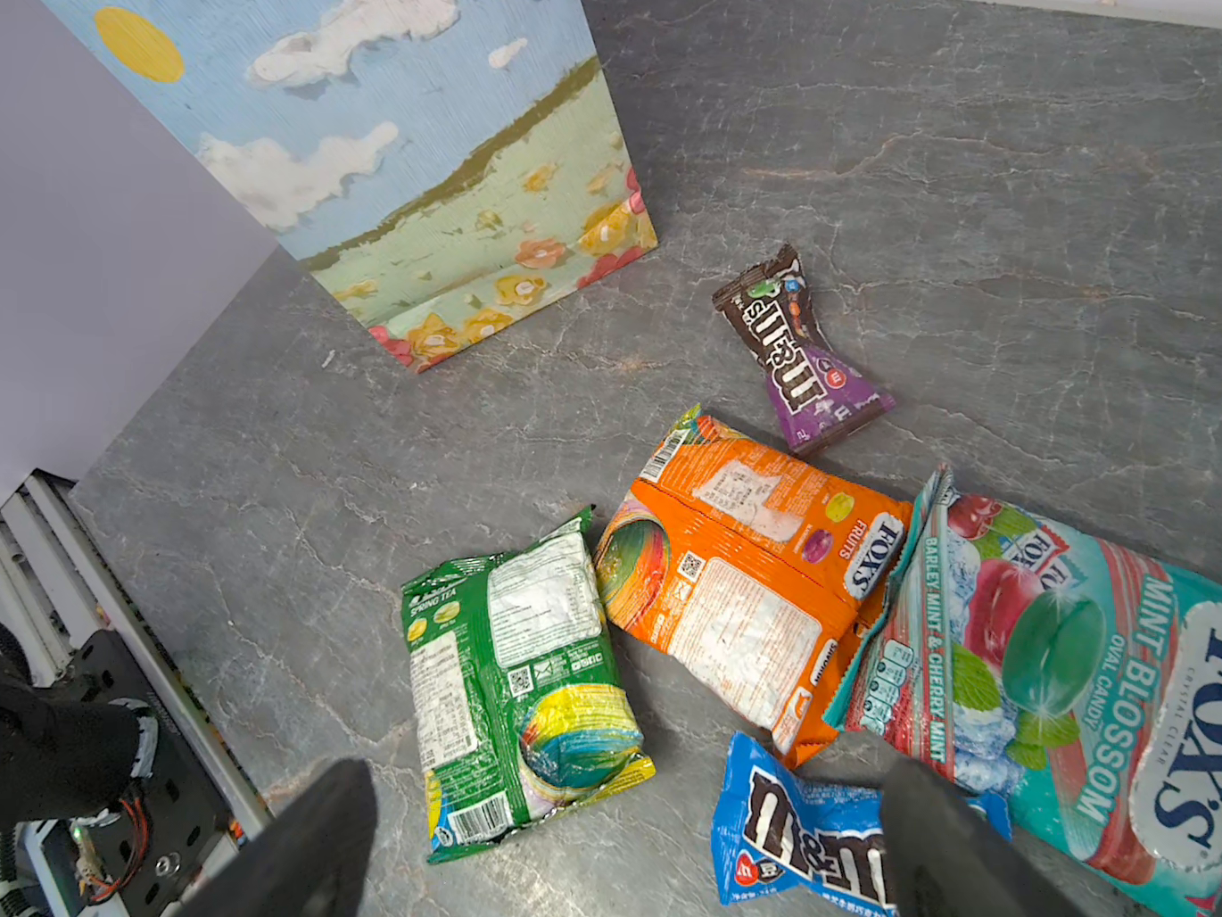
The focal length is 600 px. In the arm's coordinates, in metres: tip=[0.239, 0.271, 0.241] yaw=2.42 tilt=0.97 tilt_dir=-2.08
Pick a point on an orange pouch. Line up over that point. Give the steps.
Orange pouch: at (751, 574)
Where the gripper would land: (755, 792)
Error right in the picture: about 0.007 m
Error up in the picture: about 0.089 m
Picture right, in the arm's axes = (cos(yaw), sin(yaw)) = (cos(2.42), sin(2.42)) = (-0.751, 0.661)
Picture up, in the arm's axes = (-sin(yaw), cos(yaw)) = (-0.661, -0.751)
Move = error right * picture right + error up * picture up = 0.007 * (-0.751, 0.661) + 0.089 * (-0.661, -0.751) = (-0.064, -0.062) m
Target = tip + move = (0.239, 0.271) + (-0.064, -0.062) = (0.175, 0.209) m
Distance to move = sqrt((-0.064)^2 + (-0.062)^2) = 0.089 m
Lined up before the move (within 0.02 m)? 0.089 >= 0.02, so no
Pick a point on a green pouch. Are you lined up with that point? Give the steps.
Green pouch: at (519, 686)
Where the gripper would land: (755, 792)
Error right in the picture: about -0.115 m
Error up in the picture: about 0.044 m
Picture right, in the arm's axes = (cos(yaw), sin(yaw)) = (cos(2.42), sin(2.42)) = (-0.751, 0.661)
Picture up, in the arm's axes = (-sin(yaw), cos(yaw)) = (-0.661, -0.751)
Move = error right * picture right + error up * picture up = -0.115 * (-0.751, 0.661) + 0.044 * (-0.661, -0.751) = (0.057, -0.109) m
Target = tip + move = (0.239, 0.271) + (0.057, -0.109) = (0.296, 0.162) m
Distance to move = sqrt(0.057^2 + (-0.109)^2) = 0.123 m
Lined up (within 0.02 m)? 0.123 >= 0.02, so no
